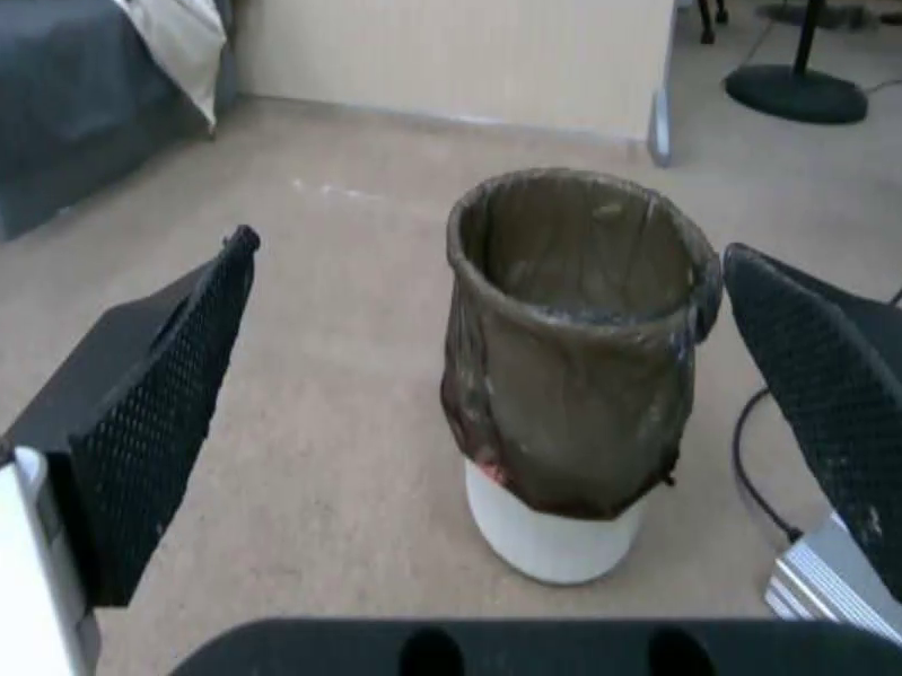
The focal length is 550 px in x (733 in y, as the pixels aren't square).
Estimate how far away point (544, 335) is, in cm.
44.5
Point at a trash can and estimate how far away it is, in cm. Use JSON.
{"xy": [572, 372], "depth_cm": 45.5}
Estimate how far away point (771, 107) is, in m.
1.69
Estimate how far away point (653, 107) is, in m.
1.45
